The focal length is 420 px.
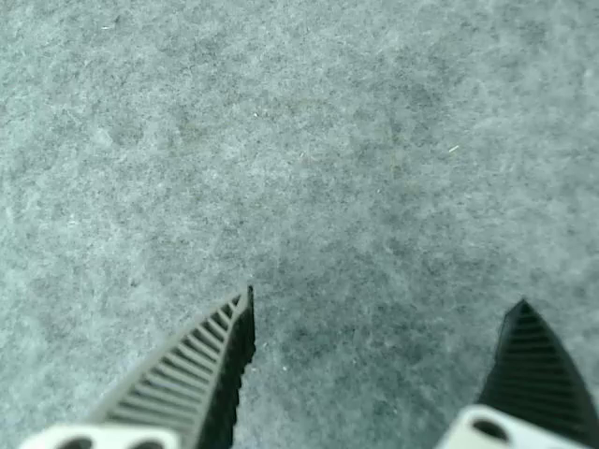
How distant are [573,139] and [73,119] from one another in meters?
0.20

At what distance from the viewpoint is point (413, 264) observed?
0.485 ft

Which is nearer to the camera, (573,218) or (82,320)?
(573,218)

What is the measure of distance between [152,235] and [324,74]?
96mm

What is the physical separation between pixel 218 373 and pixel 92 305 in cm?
10.2

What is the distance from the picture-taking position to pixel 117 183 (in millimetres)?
180

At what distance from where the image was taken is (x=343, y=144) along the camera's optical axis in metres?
0.17

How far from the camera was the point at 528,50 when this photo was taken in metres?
0.16

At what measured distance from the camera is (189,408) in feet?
0.26

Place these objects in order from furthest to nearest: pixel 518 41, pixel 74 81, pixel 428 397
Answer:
pixel 74 81, pixel 518 41, pixel 428 397

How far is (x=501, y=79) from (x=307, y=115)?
7.5 cm

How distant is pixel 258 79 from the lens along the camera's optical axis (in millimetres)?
180

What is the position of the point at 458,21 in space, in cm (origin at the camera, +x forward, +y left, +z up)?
(17.0, -6.4, 8.2)

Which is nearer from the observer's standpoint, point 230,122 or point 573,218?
point 573,218

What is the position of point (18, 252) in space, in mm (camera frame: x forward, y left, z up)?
(180, 119, -11)

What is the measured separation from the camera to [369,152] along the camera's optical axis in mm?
162

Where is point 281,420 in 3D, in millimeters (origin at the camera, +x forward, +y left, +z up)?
(142, 5, -66)

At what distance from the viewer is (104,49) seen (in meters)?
0.20

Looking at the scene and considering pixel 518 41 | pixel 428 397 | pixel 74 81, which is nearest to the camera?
pixel 428 397

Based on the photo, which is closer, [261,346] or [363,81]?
[261,346]

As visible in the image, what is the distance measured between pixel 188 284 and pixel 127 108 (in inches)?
3.44

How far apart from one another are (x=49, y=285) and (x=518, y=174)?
185mm

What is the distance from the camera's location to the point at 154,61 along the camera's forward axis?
19.4 cm
